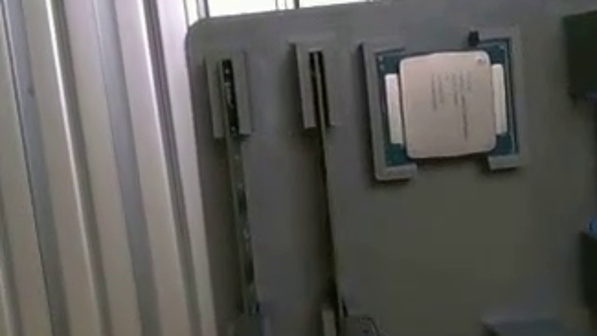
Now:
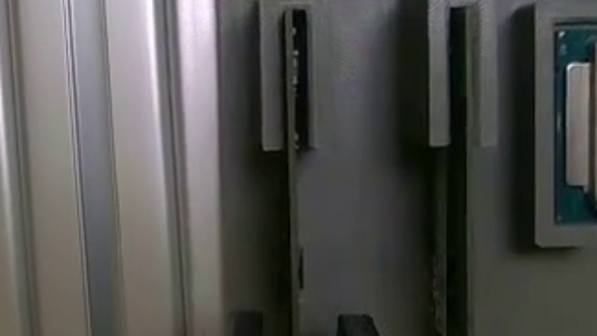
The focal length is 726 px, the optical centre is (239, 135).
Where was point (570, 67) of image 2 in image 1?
[386, 77]
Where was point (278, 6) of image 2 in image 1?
[214, 59]
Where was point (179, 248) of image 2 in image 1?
[177, 198]
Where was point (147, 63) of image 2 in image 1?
[150, 92]
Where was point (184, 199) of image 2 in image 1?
[177, 169]
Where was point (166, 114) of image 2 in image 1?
[163, 121]
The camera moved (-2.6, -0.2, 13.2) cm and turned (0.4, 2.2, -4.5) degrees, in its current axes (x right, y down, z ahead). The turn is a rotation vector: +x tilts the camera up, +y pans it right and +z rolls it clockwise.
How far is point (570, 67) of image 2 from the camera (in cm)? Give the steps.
Same point in image 1: (386, 77)
Lens distortion: small
With the camera's turn undone = (386, 77) rotated by (-0.4, -2.2, 4.5) degrees = (361, 93)
Shift in x = 361 - 570 = -209 px
Pixels from centre = 361 - 239 = 122 px
Depth = (focal length * move right - pixels from centre * move ahead) / shift = (726 * (-2.6) - 122 * 13.2) / (-209) = (-1887.6 - 1610.4) / (-209) = -3498 / (-209) = 16.7 cm
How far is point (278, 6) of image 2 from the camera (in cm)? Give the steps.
Same point in image 1: (214, 59)
Lens distortion: small
With the camera's turn undone = (214, 59) rotated by (-0.4, -2.2, 4.5) degrees = (192, 61)
Shift in x = 192 - 278 = -86 px
Pixels from centre = 192 - 239 = -47 px
Depth = (focal length * move right - pixels from centre * move ahead) / shift = (726 * (-2.6) - (-47) * 13.2) / (-86) = (-1887.6 - (-620.4)) / (-86) = -1267.2 / (-86) = 14.7 cm
